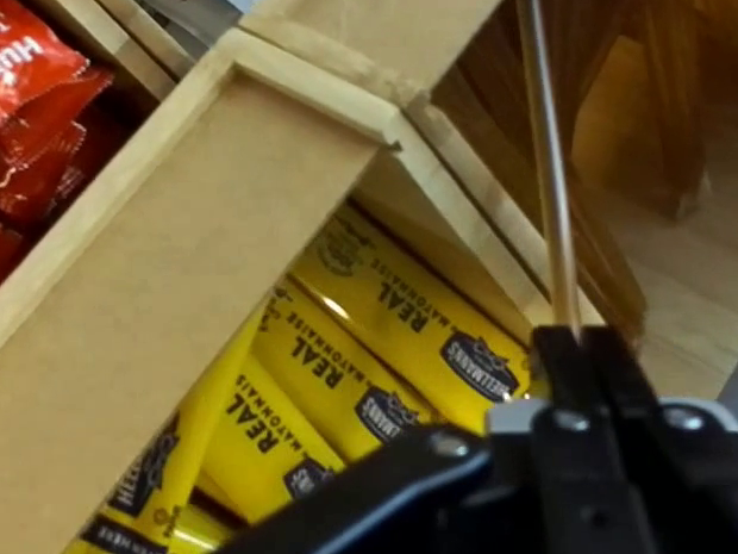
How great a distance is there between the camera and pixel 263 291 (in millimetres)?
173

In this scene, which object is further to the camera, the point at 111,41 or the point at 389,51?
the point at 111,41

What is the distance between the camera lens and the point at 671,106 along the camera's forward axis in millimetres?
301

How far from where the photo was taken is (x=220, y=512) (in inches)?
8.05

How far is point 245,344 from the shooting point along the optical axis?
193 mm

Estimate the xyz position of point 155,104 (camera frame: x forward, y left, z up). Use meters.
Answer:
(0.268, 0.064, 0.052)

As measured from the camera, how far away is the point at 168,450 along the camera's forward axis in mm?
181

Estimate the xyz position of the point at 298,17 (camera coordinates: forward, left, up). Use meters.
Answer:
(0.194, 0.015, 0.057)

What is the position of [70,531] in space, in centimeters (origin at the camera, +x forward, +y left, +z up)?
(16.3, 5.4, -4.6)

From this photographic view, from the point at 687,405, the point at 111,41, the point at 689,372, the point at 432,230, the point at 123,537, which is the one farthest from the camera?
the point at 689,372

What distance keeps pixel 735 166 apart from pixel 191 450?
9.16 inches

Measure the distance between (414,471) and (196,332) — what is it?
73 mm

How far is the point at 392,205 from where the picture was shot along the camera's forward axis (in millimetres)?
209

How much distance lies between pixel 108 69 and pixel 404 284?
11.1cm

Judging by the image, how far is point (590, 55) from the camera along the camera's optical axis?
0.27 metres

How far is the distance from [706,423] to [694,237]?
8.05 inches

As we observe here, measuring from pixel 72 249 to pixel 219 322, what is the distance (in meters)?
0.04

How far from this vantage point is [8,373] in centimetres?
17.7

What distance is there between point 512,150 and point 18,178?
0.14 m

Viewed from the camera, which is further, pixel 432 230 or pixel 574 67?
pixel 574 67

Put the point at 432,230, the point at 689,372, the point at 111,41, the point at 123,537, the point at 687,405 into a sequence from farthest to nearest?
the point at 689,372, the point at 111,41, the point at 432,230, the point at 123,537, the point at 687,405

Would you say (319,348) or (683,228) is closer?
(319,348)

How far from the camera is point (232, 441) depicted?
0.20 meters
